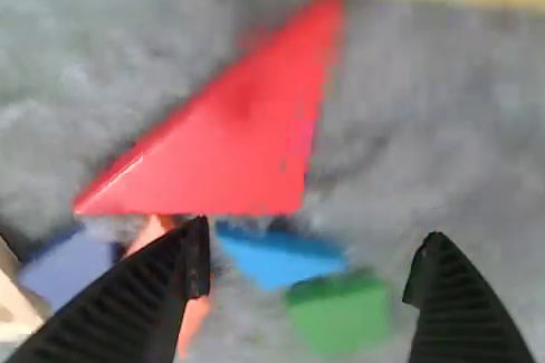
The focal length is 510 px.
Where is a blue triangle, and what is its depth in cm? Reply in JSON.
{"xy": [278, 260], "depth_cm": 17.0}
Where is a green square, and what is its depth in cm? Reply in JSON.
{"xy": [340, 314], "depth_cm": 18.9}
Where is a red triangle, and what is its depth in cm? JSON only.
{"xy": [230, 152], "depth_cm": 14.7}
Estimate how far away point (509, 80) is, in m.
0.136
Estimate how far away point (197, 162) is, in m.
0.149
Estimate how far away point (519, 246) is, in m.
0.177
